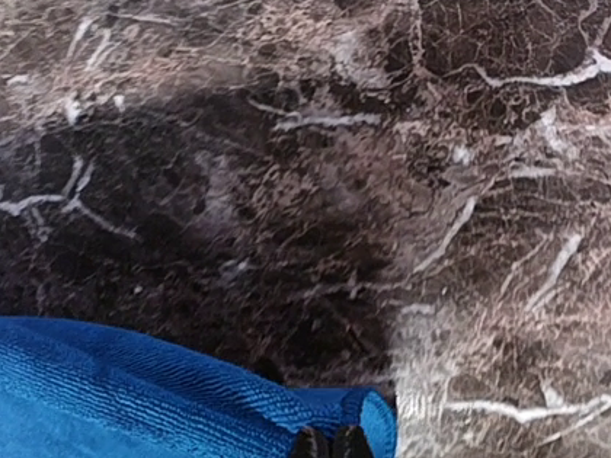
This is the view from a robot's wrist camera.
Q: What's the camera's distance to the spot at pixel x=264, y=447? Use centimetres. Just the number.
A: 10.8
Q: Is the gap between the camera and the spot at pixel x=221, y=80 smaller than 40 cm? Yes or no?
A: Yes.
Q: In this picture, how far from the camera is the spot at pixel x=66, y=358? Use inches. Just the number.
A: 4.8
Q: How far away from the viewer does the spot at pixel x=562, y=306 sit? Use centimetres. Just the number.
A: 21.0
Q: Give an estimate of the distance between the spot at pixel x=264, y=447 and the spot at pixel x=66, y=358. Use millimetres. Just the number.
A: 59
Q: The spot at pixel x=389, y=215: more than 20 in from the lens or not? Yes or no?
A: No.
